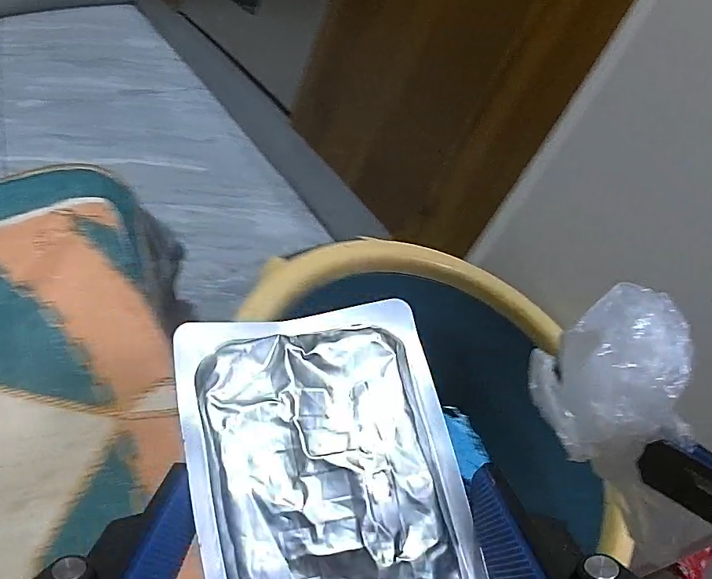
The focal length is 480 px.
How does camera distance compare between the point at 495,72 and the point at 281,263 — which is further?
the point at 495,72

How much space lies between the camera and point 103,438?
0.191 m

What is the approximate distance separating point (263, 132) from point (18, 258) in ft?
2.087

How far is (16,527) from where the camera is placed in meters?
0.147

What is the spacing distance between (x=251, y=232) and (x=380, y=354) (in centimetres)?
58.9

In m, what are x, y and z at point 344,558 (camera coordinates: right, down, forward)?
(-0.002, 0.059, 0.095)

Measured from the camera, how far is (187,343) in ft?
0.397

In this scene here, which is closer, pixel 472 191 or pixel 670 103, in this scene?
pixel 670 103

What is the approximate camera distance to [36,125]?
2.295ft

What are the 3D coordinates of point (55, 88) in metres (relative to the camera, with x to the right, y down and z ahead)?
(-0.612, -0.445, 0.801)

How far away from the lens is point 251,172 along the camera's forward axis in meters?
0.787

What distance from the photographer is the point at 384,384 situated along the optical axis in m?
0.120

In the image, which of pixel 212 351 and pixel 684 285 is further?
pixel 684 285

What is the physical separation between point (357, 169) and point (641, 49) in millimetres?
439

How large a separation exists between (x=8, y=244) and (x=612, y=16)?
1.642 feet

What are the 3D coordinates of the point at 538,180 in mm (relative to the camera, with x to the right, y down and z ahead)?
(133, -83, 332)

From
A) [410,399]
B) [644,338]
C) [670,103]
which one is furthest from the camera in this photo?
[670,103]

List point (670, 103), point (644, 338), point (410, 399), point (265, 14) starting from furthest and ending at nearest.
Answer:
point (265, 14), point (670, 103), point (644, 338), point (410, 399)

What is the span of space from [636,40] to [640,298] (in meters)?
0.210

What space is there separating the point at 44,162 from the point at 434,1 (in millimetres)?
617

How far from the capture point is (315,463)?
0.105 meters

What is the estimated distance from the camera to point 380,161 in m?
0.604

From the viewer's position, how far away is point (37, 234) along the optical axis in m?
0.252
